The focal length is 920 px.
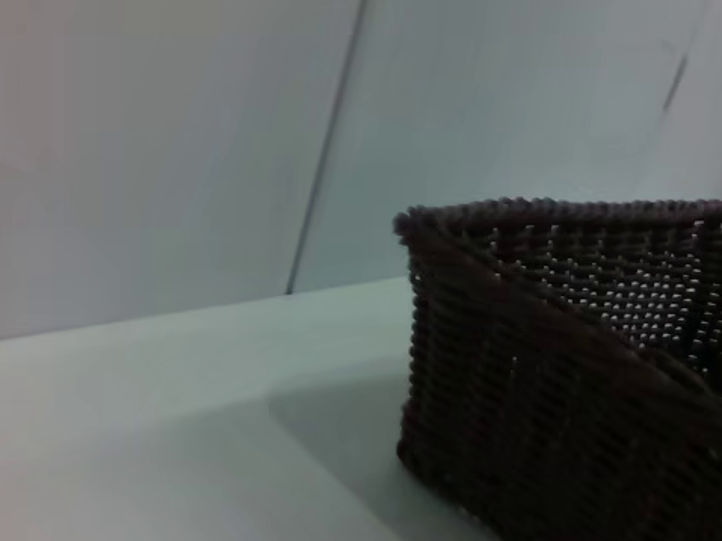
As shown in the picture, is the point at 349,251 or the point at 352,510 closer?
the point at 352,510

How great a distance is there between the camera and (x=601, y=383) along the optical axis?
362 millimetres

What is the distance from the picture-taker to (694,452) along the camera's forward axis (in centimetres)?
34.2

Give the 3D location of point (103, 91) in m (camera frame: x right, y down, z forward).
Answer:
(-0.124, -0.086, 0.442)

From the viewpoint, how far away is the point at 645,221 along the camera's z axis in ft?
1.87

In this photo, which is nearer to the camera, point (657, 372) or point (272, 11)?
point (657, 372)

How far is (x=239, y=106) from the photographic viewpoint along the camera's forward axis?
1.647 ft

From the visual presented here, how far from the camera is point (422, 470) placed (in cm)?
46.7

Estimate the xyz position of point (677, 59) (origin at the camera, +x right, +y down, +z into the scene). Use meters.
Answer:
(0.253, -0.169, 0.770)

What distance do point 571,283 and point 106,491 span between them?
11.53 inches

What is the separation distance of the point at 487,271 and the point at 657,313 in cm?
26.1

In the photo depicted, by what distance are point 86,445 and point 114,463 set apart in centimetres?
1.7

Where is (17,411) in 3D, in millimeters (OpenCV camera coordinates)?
(-163, 67, 428)

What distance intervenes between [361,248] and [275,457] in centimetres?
21.1

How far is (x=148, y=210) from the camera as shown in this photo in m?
0.49

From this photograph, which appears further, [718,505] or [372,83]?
[372,83]

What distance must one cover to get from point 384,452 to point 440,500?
41 mm

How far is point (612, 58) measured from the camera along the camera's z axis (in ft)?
2.32

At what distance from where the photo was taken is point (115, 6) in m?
0.43

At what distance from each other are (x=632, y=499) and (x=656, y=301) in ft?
0.85

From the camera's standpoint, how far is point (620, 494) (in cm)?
37.7
